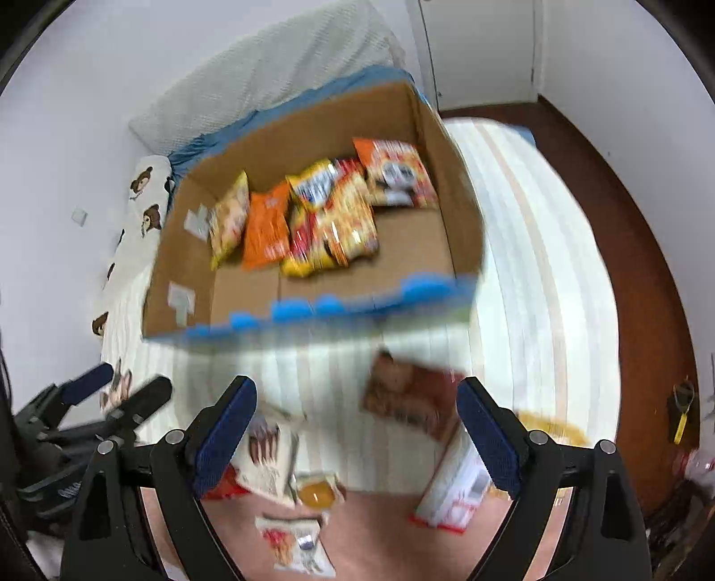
How far from the camera would you say the small orange cup seen at (315, 491) is?

10.3 in.

The orange bag seen at (267, 223) and the striped white blanket seen at (536, 267): distance?

Close to 13.7 in.

What is the distance between the camera and the cardboard box seen at (455, 201)?

Close to 9.1 in.

In terms of distance to the camera, which is greater: the brown packet seen at (406, 397) or the yellow bag seen at (230, 217)?

That's the yellow bag.

What's the distance between the brown packet seen at (406, 397) and the cardboard box seen at (455, 201)?

That's roughly 7.8 in.

How far off is the striped white blanket seen at (536, 267) from whoever took this picture?

The depth is 9.9 in.

is point (489, 301) closer than 4.5 in to the camera

No.

